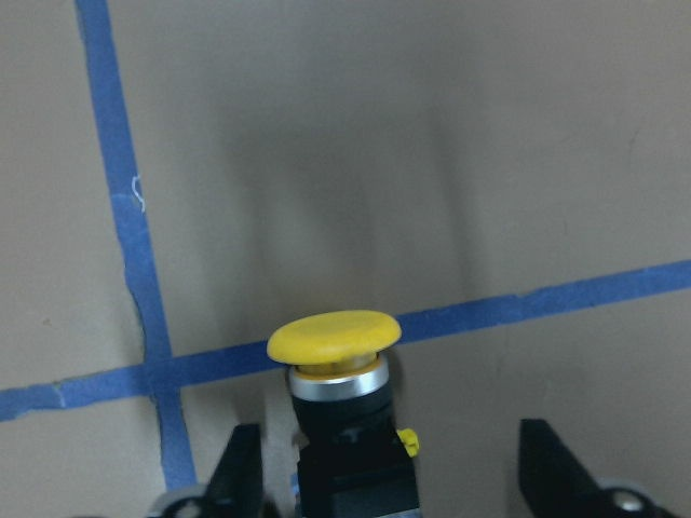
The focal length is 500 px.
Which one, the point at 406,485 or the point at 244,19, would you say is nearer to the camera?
the point at 406,485

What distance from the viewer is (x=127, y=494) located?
0.162 m

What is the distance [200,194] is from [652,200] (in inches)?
6.16

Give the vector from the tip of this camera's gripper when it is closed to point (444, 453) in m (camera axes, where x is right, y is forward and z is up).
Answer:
(0.020, 0.012, -0.009)

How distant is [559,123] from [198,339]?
0.468 ft

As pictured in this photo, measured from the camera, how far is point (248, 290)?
0.539 ft

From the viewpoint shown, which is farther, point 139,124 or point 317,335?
point 139,124

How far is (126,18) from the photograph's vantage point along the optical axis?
6.27 inches

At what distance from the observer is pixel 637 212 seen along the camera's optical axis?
0.176 m

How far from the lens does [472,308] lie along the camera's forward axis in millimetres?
171

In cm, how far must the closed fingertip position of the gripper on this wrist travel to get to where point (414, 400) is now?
1.7

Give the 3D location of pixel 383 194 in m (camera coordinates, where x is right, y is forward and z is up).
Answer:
(0.012, 0.168, 0.022)

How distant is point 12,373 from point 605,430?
0.200 meters

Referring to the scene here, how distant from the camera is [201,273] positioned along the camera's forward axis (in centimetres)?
16.3

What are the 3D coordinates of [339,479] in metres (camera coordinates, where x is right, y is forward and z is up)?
(-0.002, 0.136, -0.060)

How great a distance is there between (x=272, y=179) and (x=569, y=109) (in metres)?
0.105

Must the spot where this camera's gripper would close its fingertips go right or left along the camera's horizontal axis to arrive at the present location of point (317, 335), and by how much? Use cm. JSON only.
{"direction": "left", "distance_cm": 2.1}

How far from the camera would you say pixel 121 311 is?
0.161 metres

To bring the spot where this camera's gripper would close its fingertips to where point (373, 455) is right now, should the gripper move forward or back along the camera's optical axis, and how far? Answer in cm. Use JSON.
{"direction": "back", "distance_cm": 2.1}

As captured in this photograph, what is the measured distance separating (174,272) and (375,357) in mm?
71

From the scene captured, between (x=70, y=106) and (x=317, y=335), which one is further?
(x=70, y=106)

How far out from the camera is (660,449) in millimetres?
179

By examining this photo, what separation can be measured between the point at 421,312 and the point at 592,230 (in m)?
0.067

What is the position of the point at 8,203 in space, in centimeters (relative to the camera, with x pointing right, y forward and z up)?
(-10.7, 15.7, 1.8)

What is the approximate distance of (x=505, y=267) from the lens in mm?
172
